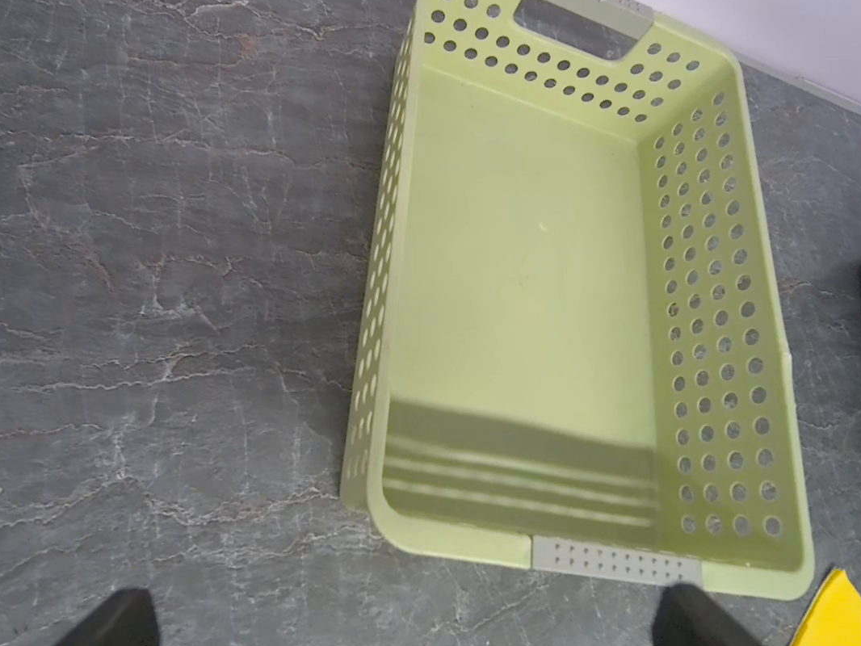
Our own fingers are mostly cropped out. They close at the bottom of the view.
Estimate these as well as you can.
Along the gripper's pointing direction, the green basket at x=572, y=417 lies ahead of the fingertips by 19.7 centimeters.
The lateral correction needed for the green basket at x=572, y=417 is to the right.
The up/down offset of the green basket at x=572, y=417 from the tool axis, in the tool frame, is 10.8 centimeters down.
